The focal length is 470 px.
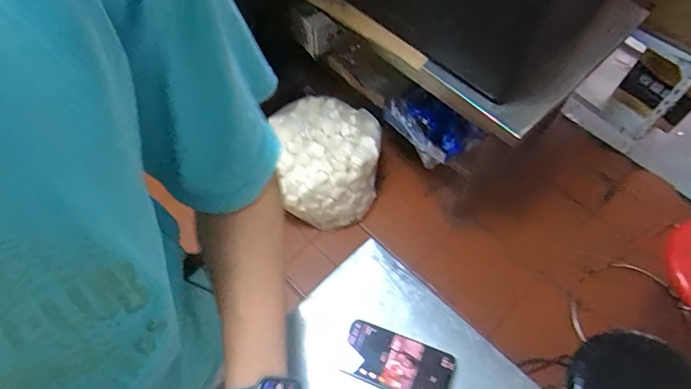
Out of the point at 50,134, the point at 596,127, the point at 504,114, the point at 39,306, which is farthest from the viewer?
the point at 596,127

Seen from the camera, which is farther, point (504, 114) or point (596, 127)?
point (596, 127)

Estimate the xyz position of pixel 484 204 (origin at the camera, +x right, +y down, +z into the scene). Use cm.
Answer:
(46.6, 3.5, 159.2)

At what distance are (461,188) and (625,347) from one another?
746 millimetres

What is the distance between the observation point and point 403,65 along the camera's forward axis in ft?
4.120

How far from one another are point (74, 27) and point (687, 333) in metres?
1.729

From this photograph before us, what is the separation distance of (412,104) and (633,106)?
98.1cm

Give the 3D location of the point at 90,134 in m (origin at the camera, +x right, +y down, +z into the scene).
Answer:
(-0.119, -0.028, 0.222)

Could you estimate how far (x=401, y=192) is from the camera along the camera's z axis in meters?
1.686

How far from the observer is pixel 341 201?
146.1 centimetres

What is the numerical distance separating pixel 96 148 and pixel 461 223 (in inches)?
58.12

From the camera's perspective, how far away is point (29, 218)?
20.9 cm

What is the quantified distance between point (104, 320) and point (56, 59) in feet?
0.503

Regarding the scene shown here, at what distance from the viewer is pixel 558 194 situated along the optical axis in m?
1.766

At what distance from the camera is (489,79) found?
118.2 centimetres

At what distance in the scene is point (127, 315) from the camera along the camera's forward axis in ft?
0.929

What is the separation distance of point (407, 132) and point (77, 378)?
1.311 m

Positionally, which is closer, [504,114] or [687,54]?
[504,114]

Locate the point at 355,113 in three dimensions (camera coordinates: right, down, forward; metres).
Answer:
(0.032, -0.253, 1.497)

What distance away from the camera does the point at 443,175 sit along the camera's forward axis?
1621mm

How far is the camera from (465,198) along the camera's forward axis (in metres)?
1.598

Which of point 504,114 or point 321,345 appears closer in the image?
point 321,345

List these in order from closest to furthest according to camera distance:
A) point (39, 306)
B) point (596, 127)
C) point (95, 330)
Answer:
point (39, 306) < point (95, 330) < point (596, 127)
